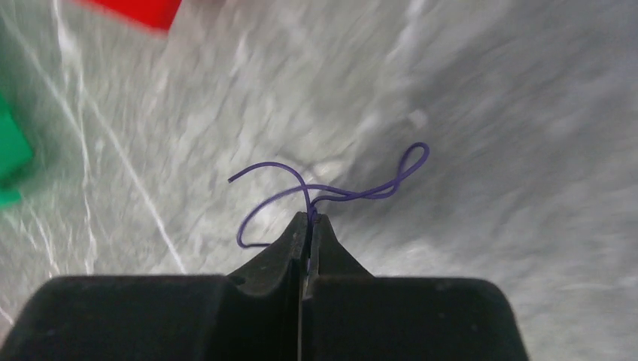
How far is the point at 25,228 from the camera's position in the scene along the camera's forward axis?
22.6 cm

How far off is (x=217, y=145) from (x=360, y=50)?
8.4 centimetres

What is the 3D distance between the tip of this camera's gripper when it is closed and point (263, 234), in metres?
0.037

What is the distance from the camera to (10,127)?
195 millimetres

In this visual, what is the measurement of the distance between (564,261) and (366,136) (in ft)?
0.321

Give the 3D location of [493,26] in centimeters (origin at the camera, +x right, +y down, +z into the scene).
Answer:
(6.2, -5.6, 11.9)

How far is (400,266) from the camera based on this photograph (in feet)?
0.510

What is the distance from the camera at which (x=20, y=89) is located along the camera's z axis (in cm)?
19.2

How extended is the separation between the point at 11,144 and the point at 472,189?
0.257m

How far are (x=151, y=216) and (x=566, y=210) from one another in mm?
207

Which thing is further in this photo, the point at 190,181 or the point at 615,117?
the point at 190,181

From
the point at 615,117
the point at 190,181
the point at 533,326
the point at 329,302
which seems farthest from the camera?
the point at 190,181

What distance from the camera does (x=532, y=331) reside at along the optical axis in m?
0.146

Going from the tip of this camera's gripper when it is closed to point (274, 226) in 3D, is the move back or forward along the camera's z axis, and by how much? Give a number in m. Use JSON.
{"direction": "forward", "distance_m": 0.020}

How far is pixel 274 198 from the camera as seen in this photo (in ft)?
0.539

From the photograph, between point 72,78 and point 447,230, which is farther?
point 72,78

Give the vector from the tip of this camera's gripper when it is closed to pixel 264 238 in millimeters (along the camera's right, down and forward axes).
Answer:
(-26, 13, 23)

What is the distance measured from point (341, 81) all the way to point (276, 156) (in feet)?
0.154

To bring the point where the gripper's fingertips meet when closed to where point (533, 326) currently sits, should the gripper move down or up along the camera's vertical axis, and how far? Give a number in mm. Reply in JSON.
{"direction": "down", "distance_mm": 48}

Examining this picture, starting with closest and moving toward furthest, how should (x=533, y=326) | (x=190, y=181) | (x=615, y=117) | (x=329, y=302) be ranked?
1. (x=329, y=302)
2. (x=615, y=117)
3. (x=533, y=326)
4. (x=190, y=181)

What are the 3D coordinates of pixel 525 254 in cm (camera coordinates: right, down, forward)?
(8.6, 3.2, 13.8)

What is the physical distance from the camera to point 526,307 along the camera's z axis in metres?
0.144

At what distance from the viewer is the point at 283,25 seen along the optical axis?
0.459 ft

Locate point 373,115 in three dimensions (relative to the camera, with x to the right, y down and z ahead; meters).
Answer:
(0.021, -0.027, 0.140)

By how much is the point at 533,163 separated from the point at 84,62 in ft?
0.735

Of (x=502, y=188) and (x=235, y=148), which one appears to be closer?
(x=502, y=188)

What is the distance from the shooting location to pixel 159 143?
0.175 meters
